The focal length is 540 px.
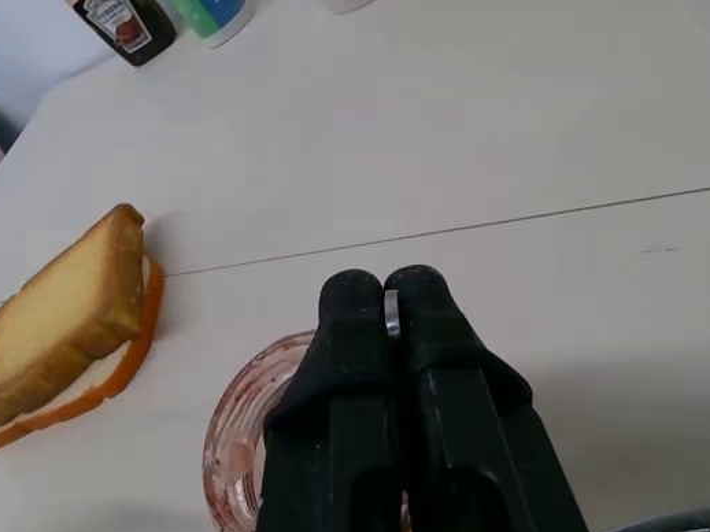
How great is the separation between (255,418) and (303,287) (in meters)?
0.136

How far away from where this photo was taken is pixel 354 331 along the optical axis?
0.249 ft

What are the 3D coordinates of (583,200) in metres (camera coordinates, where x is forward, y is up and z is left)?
(0.218, 0.026, -0.091)

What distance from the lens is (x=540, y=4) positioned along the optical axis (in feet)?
0.984

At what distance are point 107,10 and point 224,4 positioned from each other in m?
0.157

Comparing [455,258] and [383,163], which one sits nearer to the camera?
[455,258]

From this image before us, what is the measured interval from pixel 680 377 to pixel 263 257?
202 mm

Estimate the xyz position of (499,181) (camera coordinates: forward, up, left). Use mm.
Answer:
(245, 38, -65)

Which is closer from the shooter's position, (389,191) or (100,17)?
(389,191)

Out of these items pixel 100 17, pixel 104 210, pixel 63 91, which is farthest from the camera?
pixel 63 91

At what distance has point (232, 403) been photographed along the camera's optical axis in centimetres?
14.4

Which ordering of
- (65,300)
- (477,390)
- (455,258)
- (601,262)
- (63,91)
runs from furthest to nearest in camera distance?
1. (63,91)
2. (65,300)
3. (455,258)
4. (601,262)
5. (477,390)

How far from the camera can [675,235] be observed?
19.1cm

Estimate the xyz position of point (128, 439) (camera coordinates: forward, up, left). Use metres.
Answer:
(0.272, -0.089, 0.117)

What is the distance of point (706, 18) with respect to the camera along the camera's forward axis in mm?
237

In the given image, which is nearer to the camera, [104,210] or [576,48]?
[576,48]

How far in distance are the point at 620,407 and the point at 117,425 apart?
0.241 metres

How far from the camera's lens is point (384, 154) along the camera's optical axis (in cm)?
29.6

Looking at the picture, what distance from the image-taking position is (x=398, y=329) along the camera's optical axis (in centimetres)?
8.3

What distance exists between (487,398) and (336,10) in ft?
1.363

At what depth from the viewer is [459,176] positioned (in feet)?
0.849

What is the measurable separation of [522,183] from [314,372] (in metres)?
0.192

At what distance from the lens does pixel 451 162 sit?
0.267 metres
